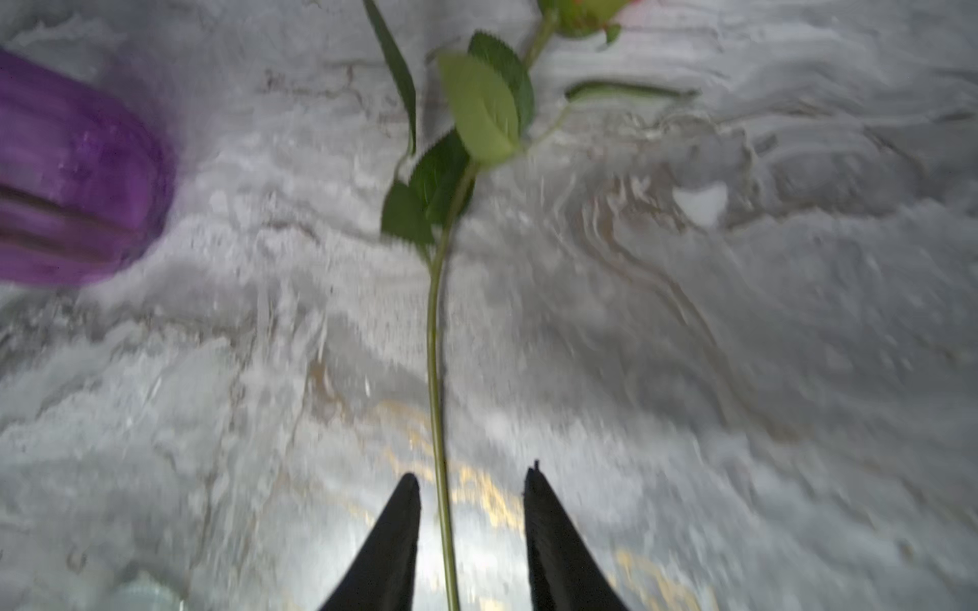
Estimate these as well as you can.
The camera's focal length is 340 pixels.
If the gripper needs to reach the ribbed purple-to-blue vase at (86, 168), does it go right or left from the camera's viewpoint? left
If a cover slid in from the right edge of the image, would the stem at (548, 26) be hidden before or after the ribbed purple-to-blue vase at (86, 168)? before
